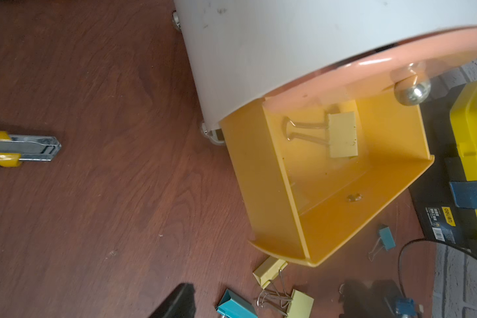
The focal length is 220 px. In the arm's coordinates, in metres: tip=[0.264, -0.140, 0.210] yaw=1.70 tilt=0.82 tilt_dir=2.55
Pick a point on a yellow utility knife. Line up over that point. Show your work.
Yellow utility knife: pixel (38, 148)
Where the gripper would land: (172, 225)
Gap right in the image ≈ -0.114 m
Gap up in the image ≈ 0.072 m
Image right, in the arm's axes = (cos(yaw), sin(yaw)) = (cos(1.70), sin(1.70)) = (-0.129, 0.992)
Image up, in the arm's axes = (-sin(yaw), cos(yaw)) = (-0.992, -0.129)
Move = gap right · image right + gap up · image up = -0.114 · (-0.129, 0.992) + 0.072 · (-0.992, -0.129) = (-0.057, -0.122) m
Target = tip + move = (0.264, -0.140) + (-0.057, -0.122) = (0.207, -0.262) m
Distance to move = √((-0.057)² + (-0.122)²) = 0.135 m
Lined up before moving (within 0.02 m)? 0.135 ≥ 0.02, so no
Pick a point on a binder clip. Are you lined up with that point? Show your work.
Binder clip: pixel (340, 123)
Where the gripper would land: (172, 225)
Gap right in the image ≈ 0.150 m
Gap up in the image ≈ 0.109 m
Image right, in the arm's axes = (cos(yaw), sin(yaw)) = (cos(1.70), sin(1.70)) = (-0.129, 0.992)
Image up, in the arm's axes = (-sin(yaw), cos(yaw)) = (-0.992, -0.129)
Move = gap right · image right + gap up · image up = 0.150 · (-0.129, 0.992) + 0.109 · (-0.992, -0.129) = (-0.127, 0.135) m
Target = tip + move = (0.264, -0.140) + (-0.127, 0.135) = (0.137, -0.005) m
Distance to move = √((-0.127)² + 0.135²) = 0.185 m
Lined up (within 0.02 m)? 0.185 ≥ 0.02, so no
